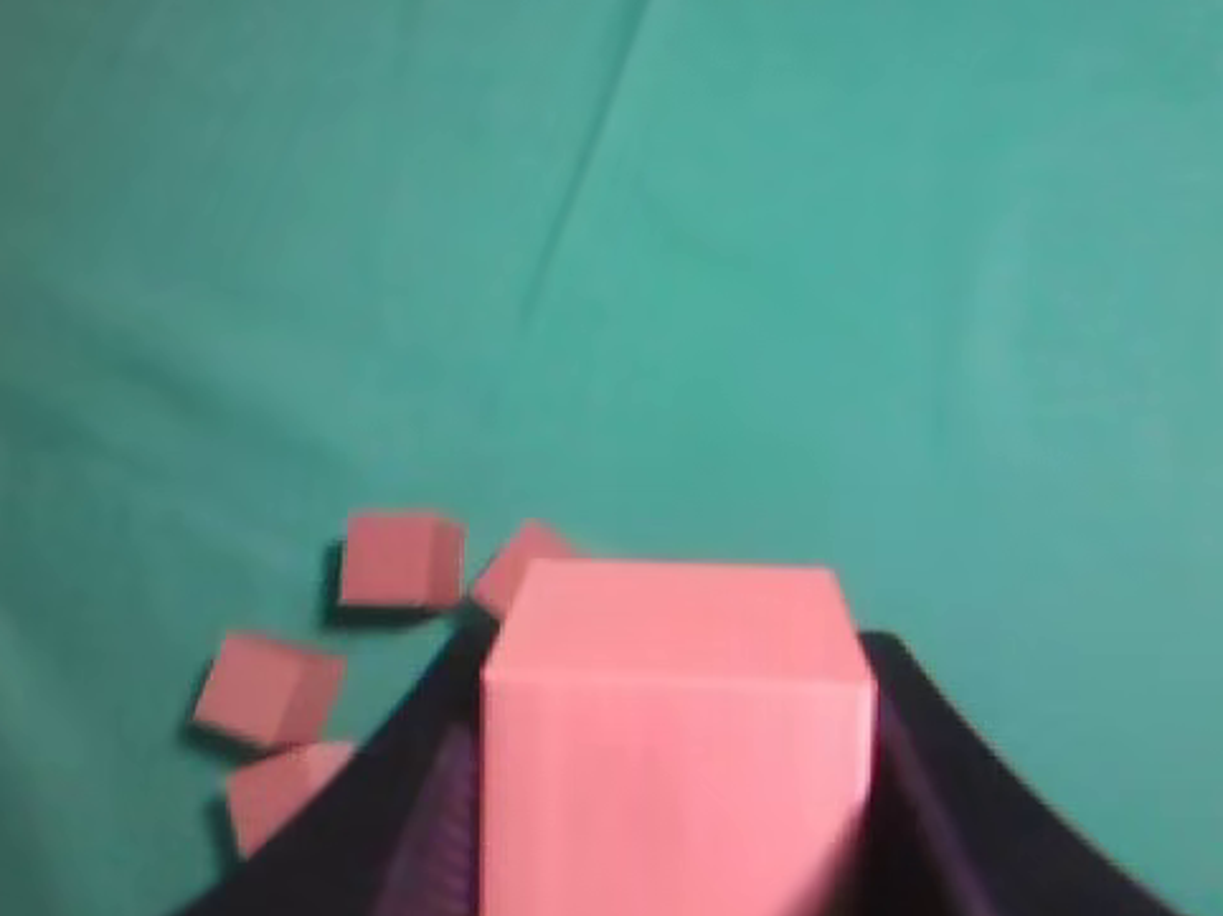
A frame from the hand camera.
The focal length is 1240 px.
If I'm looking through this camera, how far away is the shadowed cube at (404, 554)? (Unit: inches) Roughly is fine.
approx. 16 in
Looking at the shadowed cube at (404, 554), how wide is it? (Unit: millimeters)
approx. 40 mm
